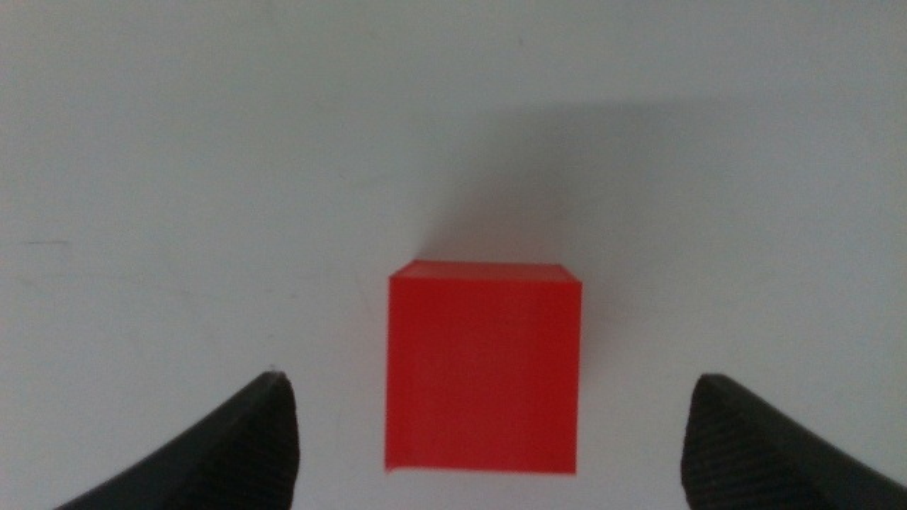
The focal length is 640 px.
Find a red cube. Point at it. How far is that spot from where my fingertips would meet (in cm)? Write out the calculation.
Where the fingertips would meet: pixel (489, 424), depth ≈ 11.9 cm
Red cube: pixel (483, 320), depth ≈ 16.4 cm
Ahead = object depth - fingertip depth = 16.4 - 11.9 = 4.5 cm
Right of the fingertips ≈ 0.1 cm
Down from the fingertips ≈ -1.4 cm
Straight-line distance = √(ahead² + right² + down²) = √(4.5² + 0.1² + (-1.4)²) = 4.7 cm
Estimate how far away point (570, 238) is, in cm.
20.9
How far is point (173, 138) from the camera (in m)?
0.213
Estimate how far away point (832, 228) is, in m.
0.205
